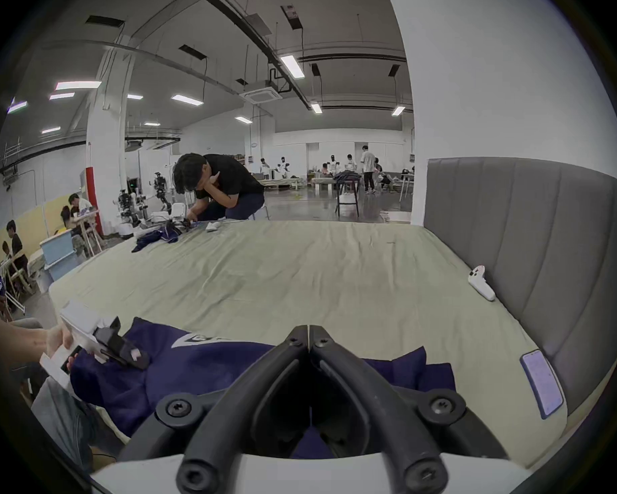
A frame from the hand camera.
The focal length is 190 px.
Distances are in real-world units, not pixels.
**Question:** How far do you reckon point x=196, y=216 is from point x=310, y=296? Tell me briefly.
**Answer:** Between point x=196, y=216 and point x=310, y=296, the distance is 121.0 centimeters.

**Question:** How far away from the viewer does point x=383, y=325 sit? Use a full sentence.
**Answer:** Relative to the camera, point x=383, y=325 sits at a depth of 34.8 centimeters.

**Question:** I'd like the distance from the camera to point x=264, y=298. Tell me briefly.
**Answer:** Judging by eye, point x=264, y=298 is 44.4 centimeters from the camera.

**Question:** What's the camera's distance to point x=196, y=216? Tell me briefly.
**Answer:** Judging by eye, point x=196, y=216 is 125.2 centimeters from the camera.

